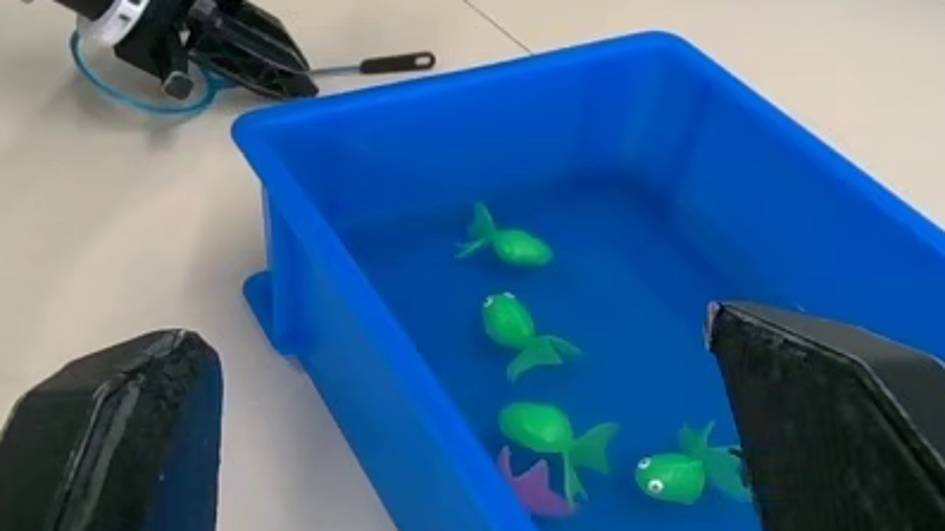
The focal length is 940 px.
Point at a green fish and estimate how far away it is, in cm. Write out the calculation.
Position in the image: (539, 427)
Edges: (534, 403), (602, 473)
Span in the image = sqrt((602 - 534)**2 + (473 - 403)**2) = 98 px
True span ~ 3.1 cm
Distance = focal length * true span / span in the image = 940 * 3.1 / 98 = 29.7 cm
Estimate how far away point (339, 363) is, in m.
0.30
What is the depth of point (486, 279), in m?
0.37
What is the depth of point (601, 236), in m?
0.39
